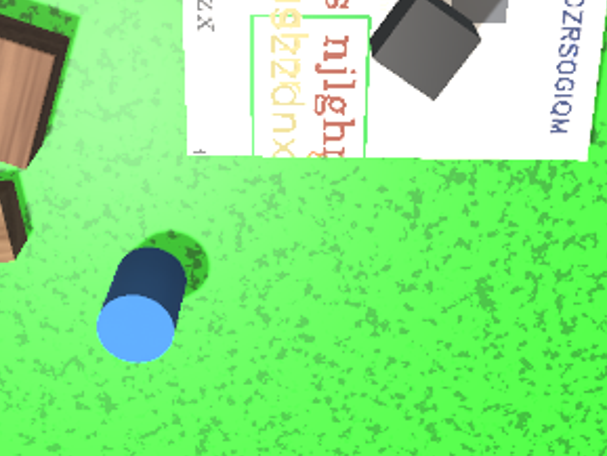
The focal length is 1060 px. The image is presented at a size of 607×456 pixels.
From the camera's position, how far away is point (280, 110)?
45.3 cm

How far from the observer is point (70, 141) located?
47.4 centimetres

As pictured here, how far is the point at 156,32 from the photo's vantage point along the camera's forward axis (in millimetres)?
453

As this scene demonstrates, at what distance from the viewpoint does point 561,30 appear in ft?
1.435

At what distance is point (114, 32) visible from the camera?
0.453 metres

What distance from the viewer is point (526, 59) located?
1.453 ft

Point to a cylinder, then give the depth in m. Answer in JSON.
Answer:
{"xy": [141, 305], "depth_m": 0.454}

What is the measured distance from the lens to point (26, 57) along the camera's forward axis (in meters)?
0.427
